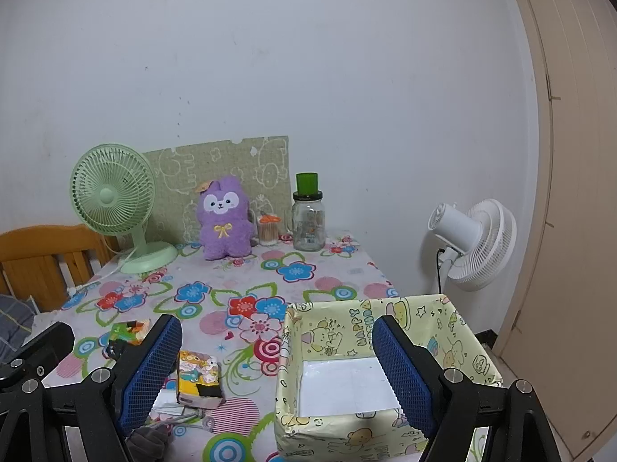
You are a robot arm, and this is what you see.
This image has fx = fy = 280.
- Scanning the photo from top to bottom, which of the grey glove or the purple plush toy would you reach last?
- the grey glove
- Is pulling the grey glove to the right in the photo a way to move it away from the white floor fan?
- no
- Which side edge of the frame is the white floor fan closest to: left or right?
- right
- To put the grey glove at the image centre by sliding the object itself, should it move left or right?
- right
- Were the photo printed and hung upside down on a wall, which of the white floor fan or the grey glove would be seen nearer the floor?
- the white floor fan
